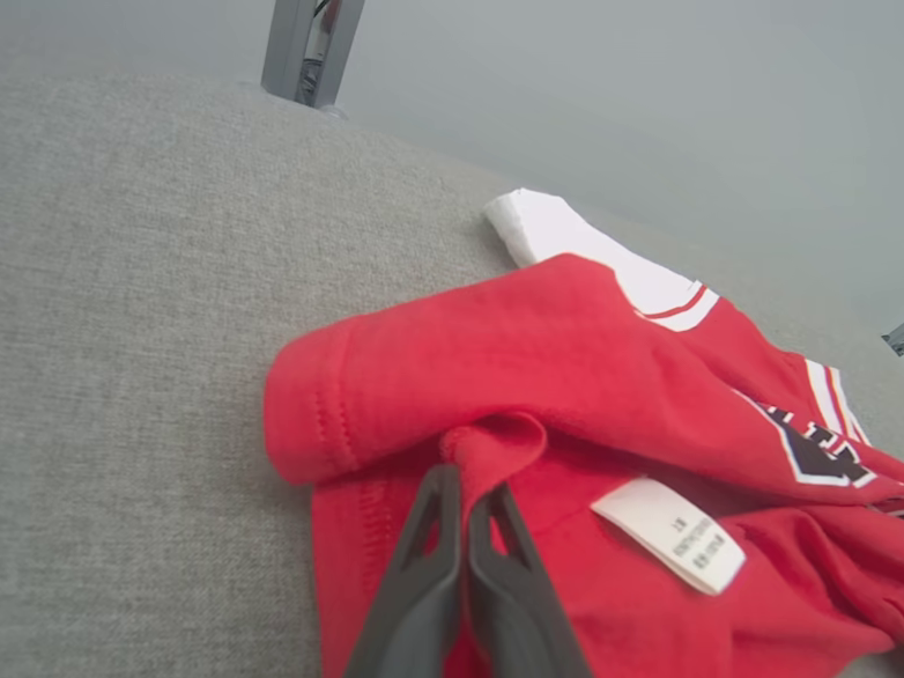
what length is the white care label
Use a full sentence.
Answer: In the real world, the longest dimension of the white care label is about 3.1 centimetres.
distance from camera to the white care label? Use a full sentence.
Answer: Relative to the camera, the white care label sits at a depth of 12.9 centimetres.
